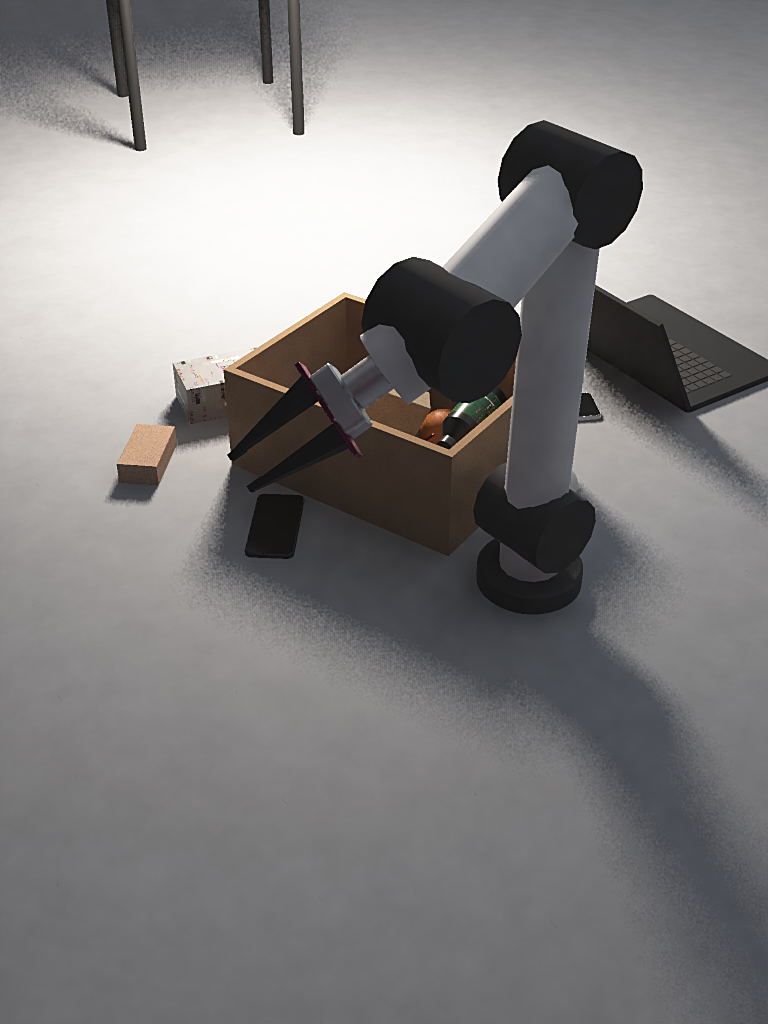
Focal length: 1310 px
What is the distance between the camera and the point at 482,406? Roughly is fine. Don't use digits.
One hundred ninety-five centimetres
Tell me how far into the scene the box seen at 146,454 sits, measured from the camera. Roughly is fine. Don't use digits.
One hundred ninety-nine centimetres
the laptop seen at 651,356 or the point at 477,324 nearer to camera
The point at 477,324
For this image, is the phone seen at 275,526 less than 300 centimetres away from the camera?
Yes
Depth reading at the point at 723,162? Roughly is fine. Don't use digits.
Three hundred centimetres
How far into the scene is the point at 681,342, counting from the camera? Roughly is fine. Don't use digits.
Two hundred thirty-one centimetres
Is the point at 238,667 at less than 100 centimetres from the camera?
No
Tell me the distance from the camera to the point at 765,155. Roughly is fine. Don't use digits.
Three hundred four centimetres
